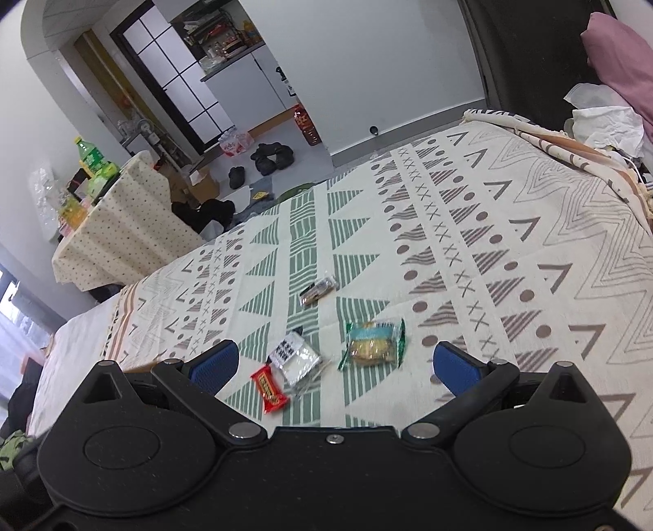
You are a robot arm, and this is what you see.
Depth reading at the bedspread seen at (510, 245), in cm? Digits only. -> 32.0
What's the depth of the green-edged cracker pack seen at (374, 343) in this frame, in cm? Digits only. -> 31.8
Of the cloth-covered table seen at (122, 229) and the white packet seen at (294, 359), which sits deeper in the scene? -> cloth-covered table
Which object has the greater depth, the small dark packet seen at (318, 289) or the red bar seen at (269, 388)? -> small dark packet
